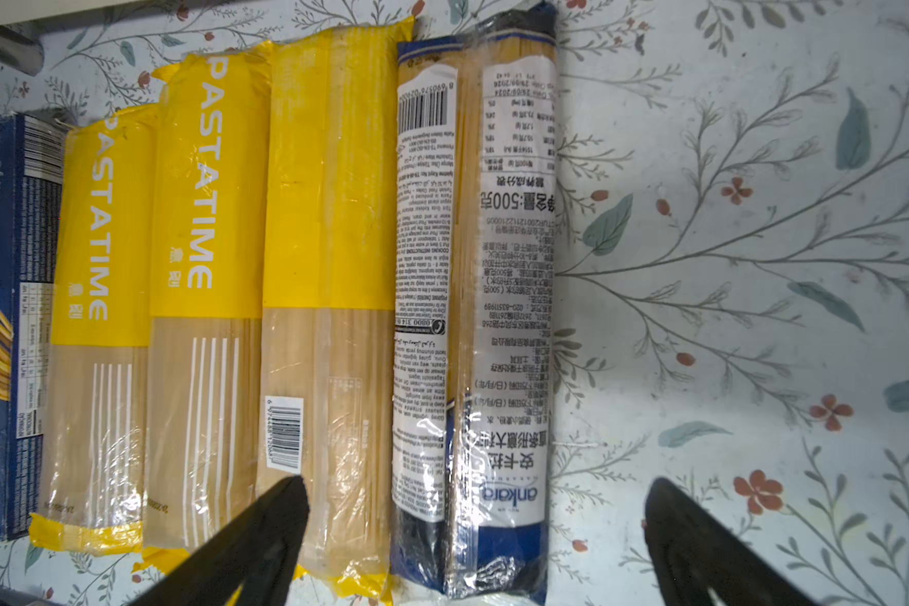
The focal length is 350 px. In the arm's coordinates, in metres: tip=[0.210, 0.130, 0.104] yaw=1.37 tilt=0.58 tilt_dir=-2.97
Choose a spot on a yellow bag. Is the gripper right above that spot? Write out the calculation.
Yellow bag: pixel (87, 517)
Spot straight below the gripper: (507, 424)
Error right in the picture ≈ -0.268 m
Error up in the picture ≈ -0.069 m
Picture right, in the arm's axes = (cos(yaw), sin(yaw)) = (cos(1.37), sin(1.37)) = (0.199, 0.980)
Picture up, in the arm's axes = (-sin(yaw), cos(yaw)) = (-0.980, 0.199)
Move = error right × picture right + error up × picture up = -0.268 × (0.199, 0.980) + (-0.069) × (-0.980, 0.199) = (0.014, -0.276) m
Goal = tip + move = (0.210, 0.130) + (0.014, -0.276) = (0.224, -0.146) m
Distance to move = √(0.014² + (-0.276)²) = 0.276 m
Lined up (within 0.02 m)? 0.276 ≥ 0.02, so no
